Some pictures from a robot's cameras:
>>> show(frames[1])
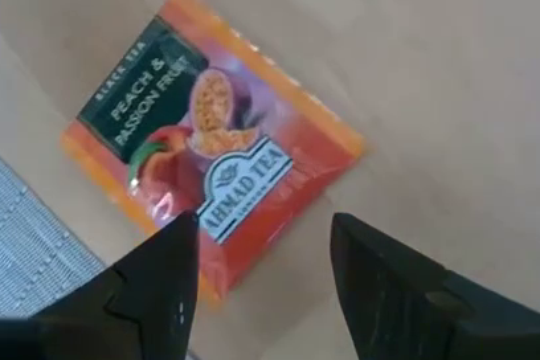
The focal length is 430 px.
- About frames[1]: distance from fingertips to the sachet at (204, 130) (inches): 1.6
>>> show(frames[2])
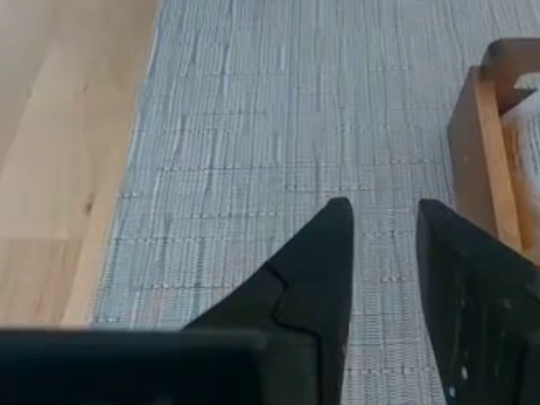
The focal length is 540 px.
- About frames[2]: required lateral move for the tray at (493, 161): right
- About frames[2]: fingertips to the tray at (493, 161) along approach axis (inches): 3.2
